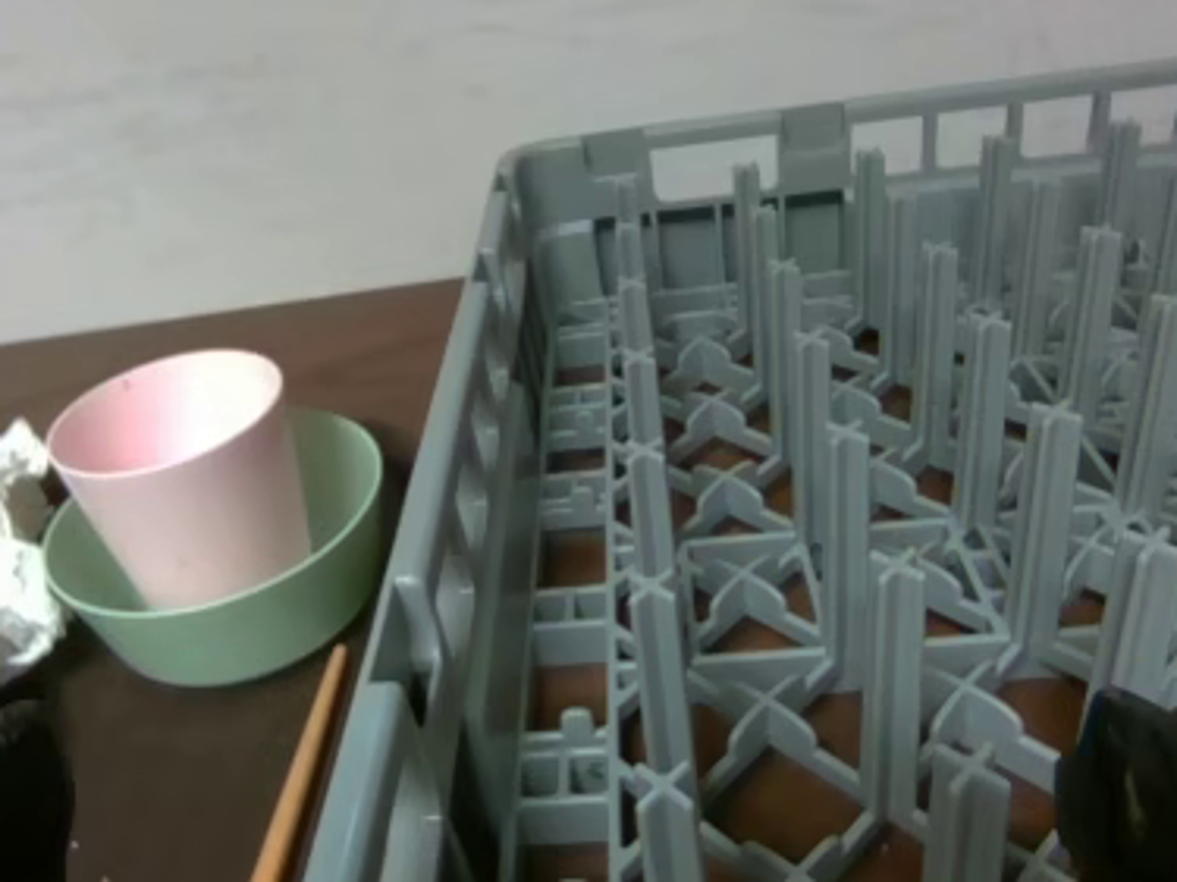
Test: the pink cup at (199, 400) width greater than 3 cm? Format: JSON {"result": true}
